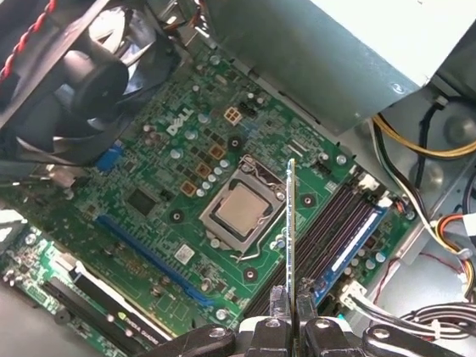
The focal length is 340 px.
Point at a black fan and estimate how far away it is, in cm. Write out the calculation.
Pixel: (91, 70)
Edges: (20, 159), (144, 0)
Size in pixels = √((144 - 20)² + (159 - 0)²) = 202 px
Physical size ≈ 9.2 cm
Distance from the camera = focal length · physical size / size in pixels = 340 · 9.2 / 202 = 15.5 cm
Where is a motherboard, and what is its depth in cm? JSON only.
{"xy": [166, 232], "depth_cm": 26.9}
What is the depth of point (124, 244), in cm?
24.5
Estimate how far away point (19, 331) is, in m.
0.23
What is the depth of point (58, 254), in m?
0.25
